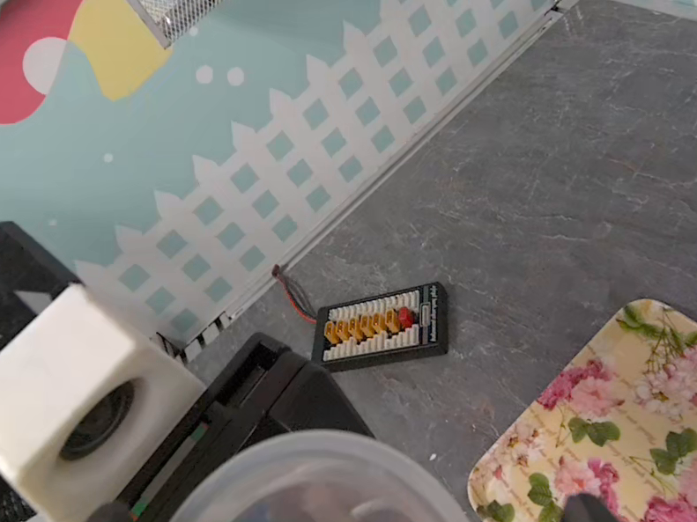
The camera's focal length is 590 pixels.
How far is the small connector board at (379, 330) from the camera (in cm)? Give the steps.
True size ≈ 6.8 cm
Endpoints: (374, 296), (385, 363)
Apparent size = √((385 − 374)² + (363 − 296)²) = 68 px
Depth = focal length × true size / apparent size = 590 × 6.8 / 68 = 59.0 cm
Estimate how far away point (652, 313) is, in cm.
47.7
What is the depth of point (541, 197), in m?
0.615
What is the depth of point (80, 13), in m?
0.598
